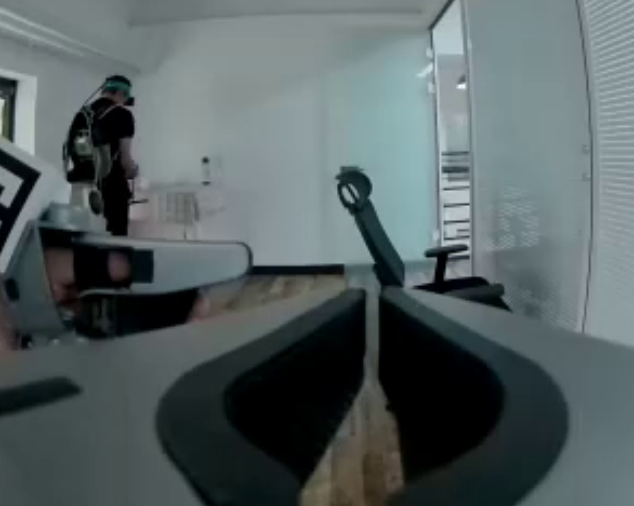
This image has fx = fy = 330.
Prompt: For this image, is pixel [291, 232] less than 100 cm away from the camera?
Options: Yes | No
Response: No

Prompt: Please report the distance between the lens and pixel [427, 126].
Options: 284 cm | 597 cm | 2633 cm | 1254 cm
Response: 284 cm

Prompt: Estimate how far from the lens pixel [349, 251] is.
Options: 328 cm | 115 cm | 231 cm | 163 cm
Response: 328 cm

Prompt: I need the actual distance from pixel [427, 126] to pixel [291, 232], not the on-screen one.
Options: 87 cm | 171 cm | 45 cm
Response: 171 cm

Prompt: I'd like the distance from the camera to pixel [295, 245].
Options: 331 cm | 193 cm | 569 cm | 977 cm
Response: 331 cm

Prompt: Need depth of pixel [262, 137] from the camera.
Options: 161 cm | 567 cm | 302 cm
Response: 302 cm

